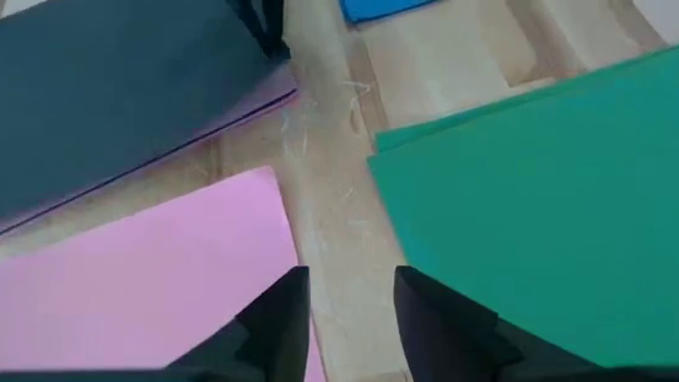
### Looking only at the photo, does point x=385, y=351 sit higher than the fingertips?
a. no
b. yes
a

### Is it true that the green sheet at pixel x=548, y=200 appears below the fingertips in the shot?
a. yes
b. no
b

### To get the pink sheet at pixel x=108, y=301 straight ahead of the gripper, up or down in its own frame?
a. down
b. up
a

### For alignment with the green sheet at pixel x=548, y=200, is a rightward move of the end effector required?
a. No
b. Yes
b

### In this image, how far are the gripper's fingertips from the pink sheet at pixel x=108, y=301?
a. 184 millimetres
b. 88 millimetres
a

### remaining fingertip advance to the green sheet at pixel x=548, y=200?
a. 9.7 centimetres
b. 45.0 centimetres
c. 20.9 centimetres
a

